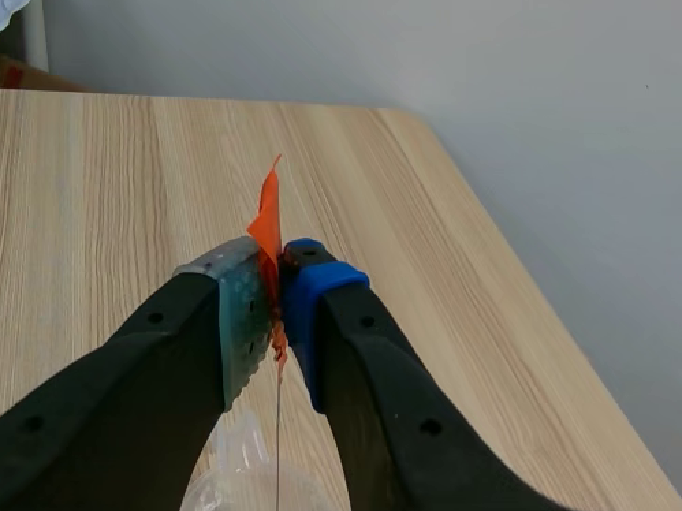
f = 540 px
Tell me the distance from the viewpoint to pixel <241, 115>. Reply in plain English.

I'd estimate 69.6 cm.

Determine whether pixel <541, 201> is located at a distance greater than 100 cm from the camera. (Y/N)

N.

Give me the direct distance from pixel <338, 126> to pixel <520, 77>. Reply in plain English.

Roughly 25.8 cm.

i need the depth for pixel <338, 126>
Reply in plain English.

The camera is 73.6 cm from pixel <338, 126>.

What's the spatial distance between pixel <513, 446> and pixel <241, 115>? Reply in plain English.

They're about 50.3 cm apart.

How far is pixel <345, 12> from me, looking through this camera? Reply in plain English.

Roughly 75.0 cm.

What's the camera's distance to pixel <515, 347>? Reply in plain English.

I'd say 54.9 cm.

